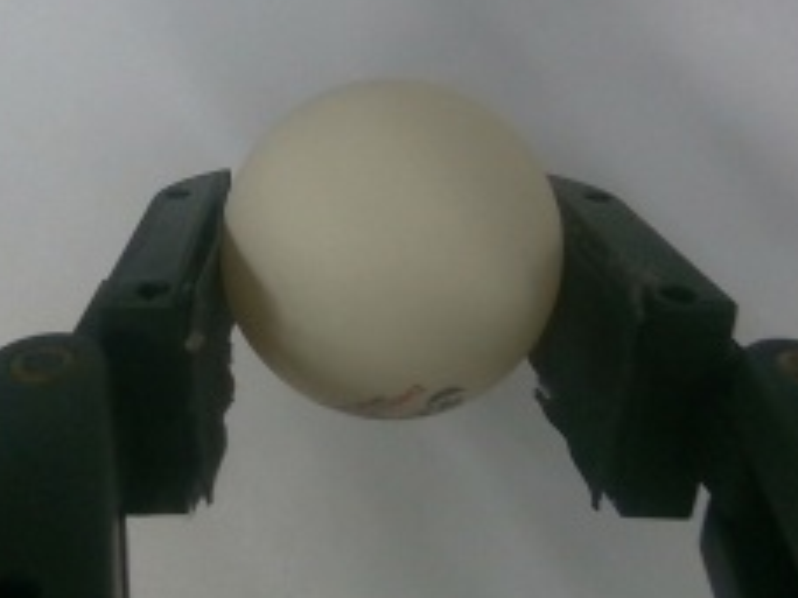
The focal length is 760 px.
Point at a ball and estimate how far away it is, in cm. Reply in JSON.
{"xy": [393, 250], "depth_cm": 8.0}
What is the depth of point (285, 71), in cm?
18.4
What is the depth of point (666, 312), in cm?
7.0
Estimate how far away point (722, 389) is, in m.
0.07
